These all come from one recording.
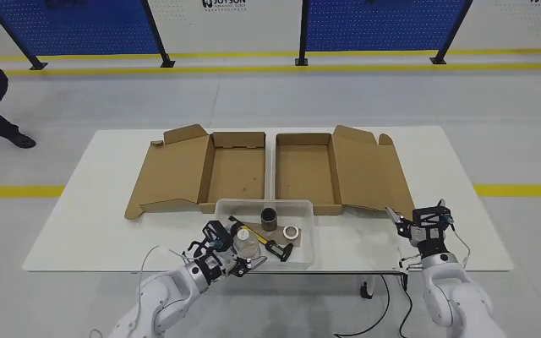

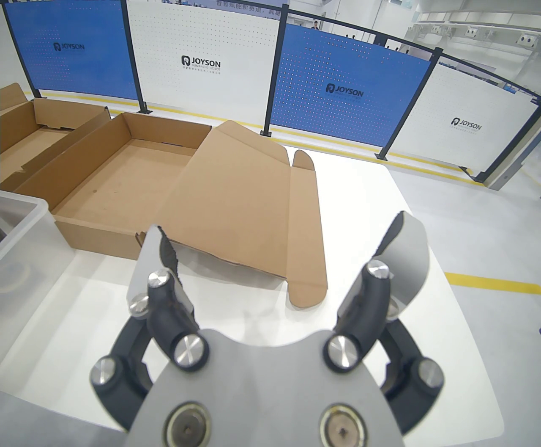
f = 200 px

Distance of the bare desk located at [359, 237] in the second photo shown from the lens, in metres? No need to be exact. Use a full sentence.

Measured from the camera, the bare desk located at [359, 237] in the second photo shown is 0.4 meters away.

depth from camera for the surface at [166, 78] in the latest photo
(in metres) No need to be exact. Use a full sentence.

The image puts the surface at [166, 78] in the latest photo at a depth of 2.1 meters.

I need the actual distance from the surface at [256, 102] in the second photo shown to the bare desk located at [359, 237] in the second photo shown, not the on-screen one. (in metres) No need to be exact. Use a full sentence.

The surface at [256, 102] in the second photo shown and the bare desk located at [359, 237] in the second photo shown sit about 2.3 meters from each other.

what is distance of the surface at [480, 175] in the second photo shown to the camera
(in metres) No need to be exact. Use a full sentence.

The distance between the lens and the surface at [480, 175] in the second photo shown is 2.4 meters.

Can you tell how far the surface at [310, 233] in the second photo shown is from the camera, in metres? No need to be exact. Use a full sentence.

In camera coordinates, the surface at [310, 233] in the second photo shown has a depth of 0.4 meters.

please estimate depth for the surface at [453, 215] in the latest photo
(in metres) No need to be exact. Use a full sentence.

Looking through the camera, the surface at [453, 215] in the latest photo is about 1.8 meters away.

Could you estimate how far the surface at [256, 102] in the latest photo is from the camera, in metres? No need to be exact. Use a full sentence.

From where the picture was taken, the surface at [256, 102] in the latest photo is about 2.3 meters away.

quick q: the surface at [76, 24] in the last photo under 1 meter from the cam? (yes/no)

no

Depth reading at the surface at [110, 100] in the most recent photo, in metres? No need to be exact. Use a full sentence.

The camera is separated from the surface at [110, 100] in the most recent photo by 2.4 meters.

